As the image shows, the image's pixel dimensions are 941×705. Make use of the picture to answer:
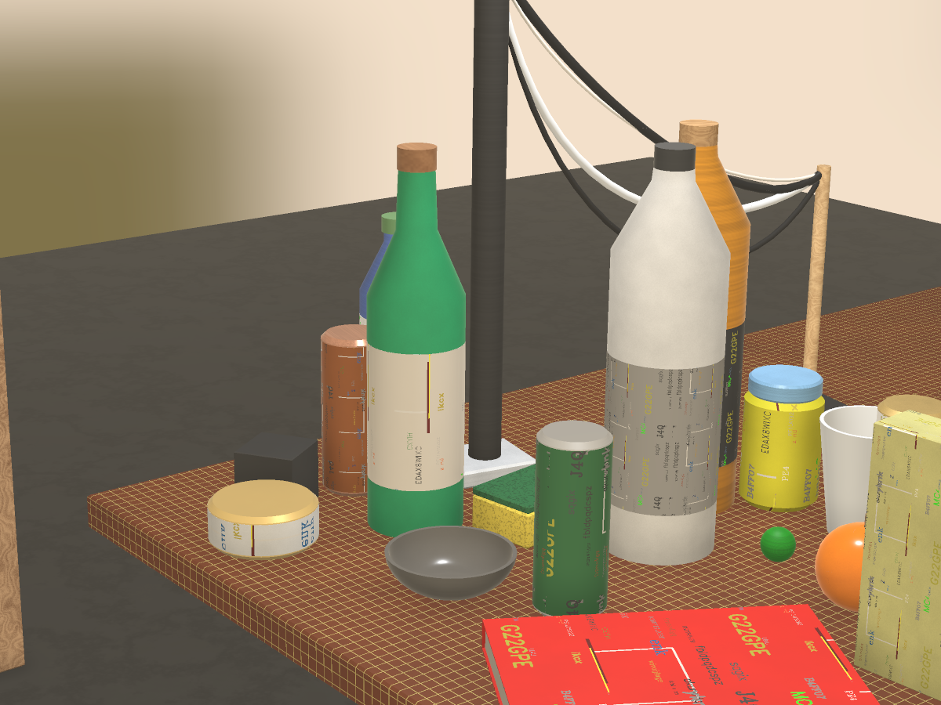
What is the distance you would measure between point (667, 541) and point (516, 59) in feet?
1.322

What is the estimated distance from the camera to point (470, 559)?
136.8cm

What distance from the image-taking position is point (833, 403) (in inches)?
67.12

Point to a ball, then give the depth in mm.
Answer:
[778,544], 1379 mm

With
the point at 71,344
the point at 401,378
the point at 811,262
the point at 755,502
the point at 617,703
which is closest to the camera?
the point at 617,703

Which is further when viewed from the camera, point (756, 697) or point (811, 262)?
point (811, 262)

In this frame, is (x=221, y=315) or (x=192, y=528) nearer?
(x=192, y=528)

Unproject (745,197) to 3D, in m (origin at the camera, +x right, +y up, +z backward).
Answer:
(1.033, 0.582, -6.929)

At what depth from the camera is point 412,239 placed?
4.518ft

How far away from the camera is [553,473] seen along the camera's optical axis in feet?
4.126

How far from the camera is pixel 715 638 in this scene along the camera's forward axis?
1.220 meters

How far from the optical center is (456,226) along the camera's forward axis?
21.069 feet

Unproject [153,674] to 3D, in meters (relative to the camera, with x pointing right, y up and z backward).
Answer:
(-0.550, -0.559, -3.198)

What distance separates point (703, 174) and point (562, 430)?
265 mm

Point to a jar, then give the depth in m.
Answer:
(781,438), 1.465 m

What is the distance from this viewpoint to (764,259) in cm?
603.3

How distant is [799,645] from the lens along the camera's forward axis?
3.971 feet

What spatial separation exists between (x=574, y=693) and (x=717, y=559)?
287 mm

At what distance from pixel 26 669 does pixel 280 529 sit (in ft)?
6.506
